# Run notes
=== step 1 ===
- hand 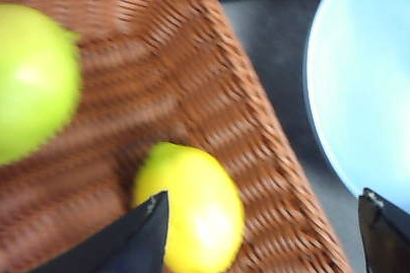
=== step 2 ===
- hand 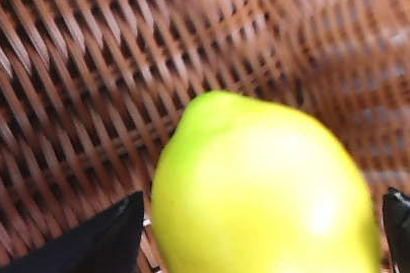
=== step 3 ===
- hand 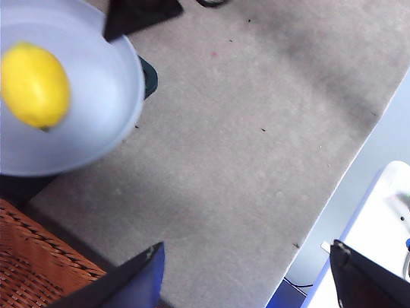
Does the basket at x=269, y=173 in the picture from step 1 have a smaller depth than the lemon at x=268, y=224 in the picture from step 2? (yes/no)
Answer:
No.
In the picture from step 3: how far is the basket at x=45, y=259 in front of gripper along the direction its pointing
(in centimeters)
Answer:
16.2
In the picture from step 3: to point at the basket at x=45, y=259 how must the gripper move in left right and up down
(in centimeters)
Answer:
left by 18.9 / down by 10.8
